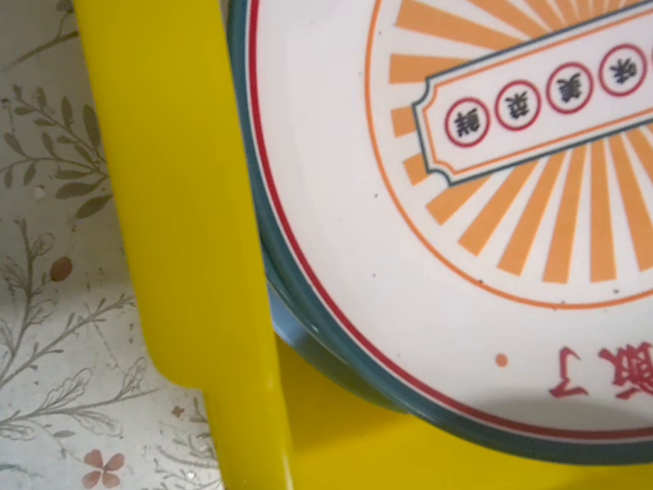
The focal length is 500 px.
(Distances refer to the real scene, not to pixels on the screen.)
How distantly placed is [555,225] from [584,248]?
0.035 ft

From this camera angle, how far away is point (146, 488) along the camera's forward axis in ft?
0.536

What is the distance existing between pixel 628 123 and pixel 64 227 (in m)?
0.168

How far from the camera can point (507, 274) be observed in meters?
0.153

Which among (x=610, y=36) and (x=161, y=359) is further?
(x=610, y=36)

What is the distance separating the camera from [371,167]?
0.143 m

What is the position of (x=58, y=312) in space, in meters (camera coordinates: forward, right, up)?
(0.152, -0.086, -0.020)

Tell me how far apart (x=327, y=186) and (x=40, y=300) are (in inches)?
3.78

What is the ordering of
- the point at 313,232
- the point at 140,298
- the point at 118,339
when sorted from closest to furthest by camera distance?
the point at 140,298, the point at 313,232, the point at 118,339

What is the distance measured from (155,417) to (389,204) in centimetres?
10.3

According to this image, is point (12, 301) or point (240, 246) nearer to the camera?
point (240, 246)

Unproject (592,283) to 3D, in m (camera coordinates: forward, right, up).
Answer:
(0.155, 0.077, -0.011)

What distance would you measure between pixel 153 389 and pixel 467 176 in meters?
0.118

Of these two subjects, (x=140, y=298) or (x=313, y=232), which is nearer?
(x=140, y=298)

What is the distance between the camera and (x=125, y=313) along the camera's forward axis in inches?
6.29

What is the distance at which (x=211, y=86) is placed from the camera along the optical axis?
0.074 meters

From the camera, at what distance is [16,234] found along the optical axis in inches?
5.80

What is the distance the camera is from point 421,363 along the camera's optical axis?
14.5 centimetres

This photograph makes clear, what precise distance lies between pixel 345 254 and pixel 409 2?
0.063 m

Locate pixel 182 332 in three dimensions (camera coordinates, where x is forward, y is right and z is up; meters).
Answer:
(0.074, -0.022, -0.013)

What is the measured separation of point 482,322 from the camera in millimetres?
152

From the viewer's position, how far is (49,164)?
0.151 m

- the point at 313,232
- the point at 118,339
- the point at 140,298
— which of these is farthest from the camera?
the point at 118,339
